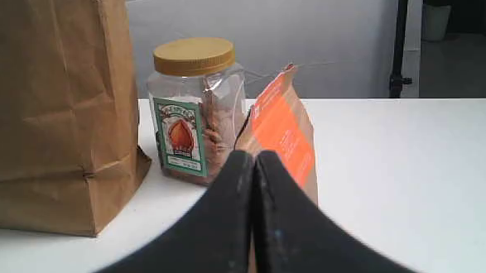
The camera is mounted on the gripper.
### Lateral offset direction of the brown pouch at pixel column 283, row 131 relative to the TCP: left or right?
right

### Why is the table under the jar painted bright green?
The table isn't green; its surface is white.

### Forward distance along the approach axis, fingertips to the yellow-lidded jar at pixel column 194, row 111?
32.3 cm

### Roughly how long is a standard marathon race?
About 42 kilometres

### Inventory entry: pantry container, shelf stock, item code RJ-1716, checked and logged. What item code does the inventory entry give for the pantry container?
The item code given is RJ-1716.

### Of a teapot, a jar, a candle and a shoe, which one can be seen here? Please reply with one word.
Jar

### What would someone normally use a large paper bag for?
Carrying groceries or other goods

